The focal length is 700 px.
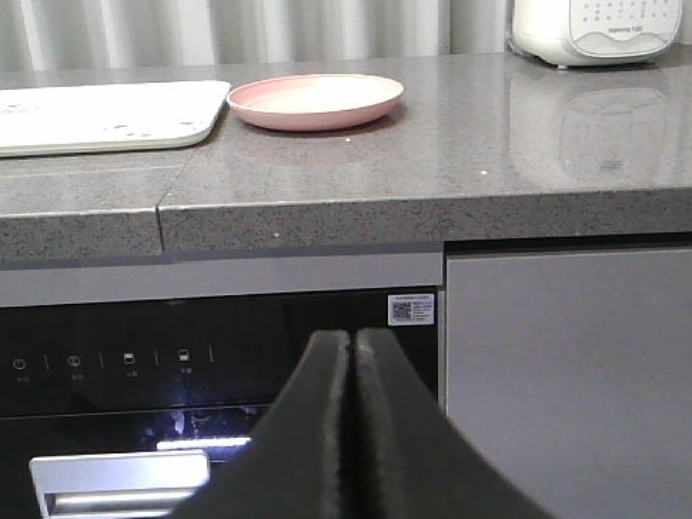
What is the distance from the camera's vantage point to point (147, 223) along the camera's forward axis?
0.551 metres

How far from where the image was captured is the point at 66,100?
87.3 cm

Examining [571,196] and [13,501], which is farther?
[13,501]

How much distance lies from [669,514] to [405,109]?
48.7 cm

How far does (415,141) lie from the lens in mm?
678

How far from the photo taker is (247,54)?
1.143m

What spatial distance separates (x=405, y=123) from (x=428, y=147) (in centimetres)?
9.1

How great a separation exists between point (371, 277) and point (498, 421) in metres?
0.185

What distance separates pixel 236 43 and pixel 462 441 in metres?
1.131

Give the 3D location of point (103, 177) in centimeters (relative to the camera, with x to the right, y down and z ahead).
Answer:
(-21.1, -7.2, 62.1)

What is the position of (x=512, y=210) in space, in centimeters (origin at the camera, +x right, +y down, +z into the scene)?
(13.0, -3.8, 54.9)

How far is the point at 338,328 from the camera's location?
61.5 centimetres

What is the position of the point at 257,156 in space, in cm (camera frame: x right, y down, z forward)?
(-8.2, -9.6, 65.5)

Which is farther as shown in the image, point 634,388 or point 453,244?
point 634,388

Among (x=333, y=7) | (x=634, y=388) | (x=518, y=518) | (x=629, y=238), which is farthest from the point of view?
(x=333, y=7)

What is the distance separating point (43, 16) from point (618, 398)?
993 mm

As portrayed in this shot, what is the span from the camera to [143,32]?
112.8 centimetres

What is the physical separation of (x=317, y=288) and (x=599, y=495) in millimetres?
343

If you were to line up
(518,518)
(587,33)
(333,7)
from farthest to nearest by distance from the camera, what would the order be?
(333,7) → (587,33) → (518,518)

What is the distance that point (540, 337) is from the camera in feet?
2.010

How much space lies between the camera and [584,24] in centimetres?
89.3

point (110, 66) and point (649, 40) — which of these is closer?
point (649, 40)

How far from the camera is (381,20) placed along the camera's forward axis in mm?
1126
